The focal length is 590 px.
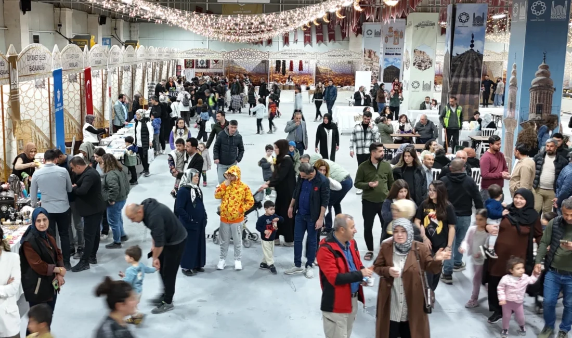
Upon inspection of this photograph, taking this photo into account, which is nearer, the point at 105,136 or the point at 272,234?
the point at 272,234

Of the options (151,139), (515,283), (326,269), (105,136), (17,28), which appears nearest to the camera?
(326,269)

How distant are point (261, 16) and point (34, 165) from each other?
21.5 m

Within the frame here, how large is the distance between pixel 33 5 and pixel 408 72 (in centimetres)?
1459

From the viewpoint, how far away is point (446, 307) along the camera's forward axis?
20.2 feet

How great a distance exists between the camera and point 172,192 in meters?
8.04

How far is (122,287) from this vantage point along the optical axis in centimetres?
355

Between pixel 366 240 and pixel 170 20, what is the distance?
22212mm

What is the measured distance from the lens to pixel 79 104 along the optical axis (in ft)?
45.2

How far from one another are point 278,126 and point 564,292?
15.8m

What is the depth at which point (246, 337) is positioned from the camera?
548cm

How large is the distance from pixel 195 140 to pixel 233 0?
15.1 m

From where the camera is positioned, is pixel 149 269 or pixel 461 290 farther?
pixel 461 290

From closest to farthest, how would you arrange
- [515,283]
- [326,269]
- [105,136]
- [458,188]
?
[326,269] < [515,283] < [458,188] < [105,136]

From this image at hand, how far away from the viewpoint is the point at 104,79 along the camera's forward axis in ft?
52.3

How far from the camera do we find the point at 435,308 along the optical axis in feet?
20.1

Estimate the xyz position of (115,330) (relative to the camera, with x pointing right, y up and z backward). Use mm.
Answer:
(-986, -938, -3436)

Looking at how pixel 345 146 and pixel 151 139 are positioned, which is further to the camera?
pixel 345 146

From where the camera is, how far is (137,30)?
120 ft

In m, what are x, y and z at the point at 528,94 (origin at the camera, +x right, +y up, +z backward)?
(4.95, 1.53, -12.13)

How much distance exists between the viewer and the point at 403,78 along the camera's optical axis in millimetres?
21031

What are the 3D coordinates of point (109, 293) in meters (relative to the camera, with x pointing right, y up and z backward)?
(-1.05, -0.74, -3.54)

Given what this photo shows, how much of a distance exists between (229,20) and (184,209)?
77.1ft
